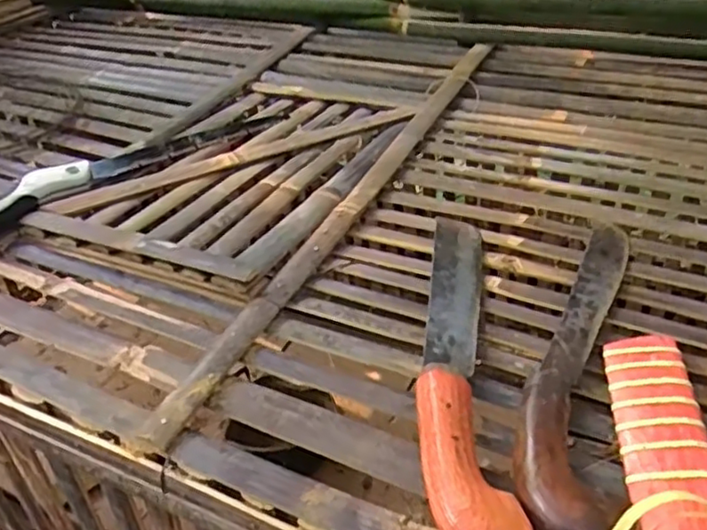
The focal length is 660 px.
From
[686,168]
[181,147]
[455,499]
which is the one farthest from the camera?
[181,147]

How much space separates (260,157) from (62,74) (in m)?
0.601

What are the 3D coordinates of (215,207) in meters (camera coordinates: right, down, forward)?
(-0.151, -0.063, 0.725)

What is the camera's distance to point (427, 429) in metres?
0.451

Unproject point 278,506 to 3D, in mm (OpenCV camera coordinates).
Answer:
(-51, 164, 448)

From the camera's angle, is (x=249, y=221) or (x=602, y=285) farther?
(x=249, y=221)

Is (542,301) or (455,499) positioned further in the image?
(542,301)

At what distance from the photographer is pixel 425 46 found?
1.119 metres

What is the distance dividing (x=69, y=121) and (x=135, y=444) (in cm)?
61.7

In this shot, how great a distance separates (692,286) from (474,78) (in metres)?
0.484

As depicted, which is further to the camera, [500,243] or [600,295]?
[500,243]

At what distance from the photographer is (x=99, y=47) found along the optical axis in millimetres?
1317

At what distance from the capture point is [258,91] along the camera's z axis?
102.0cm

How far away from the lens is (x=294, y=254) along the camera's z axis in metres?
0.646

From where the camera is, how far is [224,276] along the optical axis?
23.70 inches

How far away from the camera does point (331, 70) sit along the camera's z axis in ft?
3.584

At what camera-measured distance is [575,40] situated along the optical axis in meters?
1.030

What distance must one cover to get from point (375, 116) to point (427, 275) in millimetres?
360

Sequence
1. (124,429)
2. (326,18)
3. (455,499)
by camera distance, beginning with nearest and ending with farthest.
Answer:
(455,499), (124,429), (326,18)

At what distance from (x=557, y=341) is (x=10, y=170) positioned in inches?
28.39

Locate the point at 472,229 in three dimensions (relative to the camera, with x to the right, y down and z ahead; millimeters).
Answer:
(124, -37, 689)

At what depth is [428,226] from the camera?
69.9 cm

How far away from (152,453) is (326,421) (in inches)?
5.17
